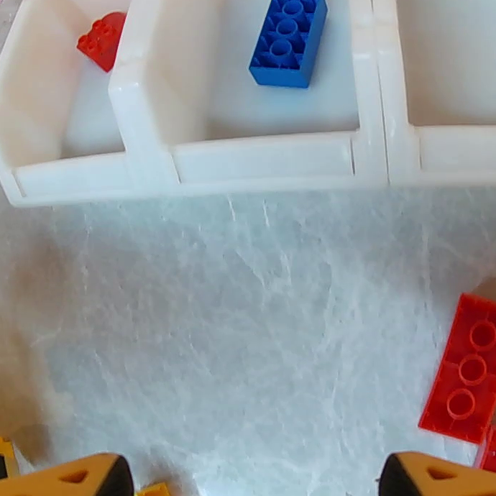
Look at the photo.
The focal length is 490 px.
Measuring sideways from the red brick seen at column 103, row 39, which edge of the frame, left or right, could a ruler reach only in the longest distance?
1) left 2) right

2)

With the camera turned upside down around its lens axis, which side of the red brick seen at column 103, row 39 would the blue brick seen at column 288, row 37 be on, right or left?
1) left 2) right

1)

